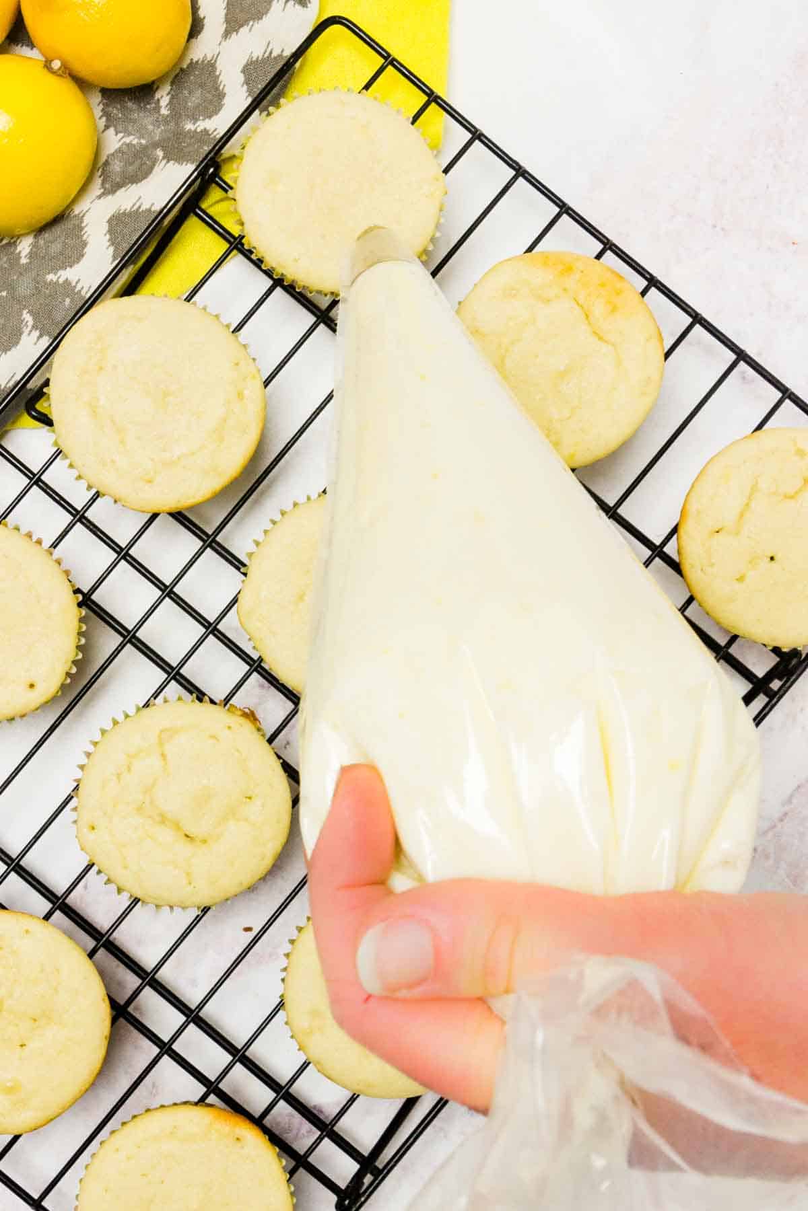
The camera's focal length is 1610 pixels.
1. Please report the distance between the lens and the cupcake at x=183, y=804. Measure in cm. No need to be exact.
50
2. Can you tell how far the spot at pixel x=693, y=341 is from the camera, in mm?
538
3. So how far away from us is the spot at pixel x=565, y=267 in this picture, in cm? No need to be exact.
51
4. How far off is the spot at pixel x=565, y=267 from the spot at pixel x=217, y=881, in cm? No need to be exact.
22
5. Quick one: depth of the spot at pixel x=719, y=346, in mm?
539
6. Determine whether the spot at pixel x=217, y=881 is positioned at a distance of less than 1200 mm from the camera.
yes
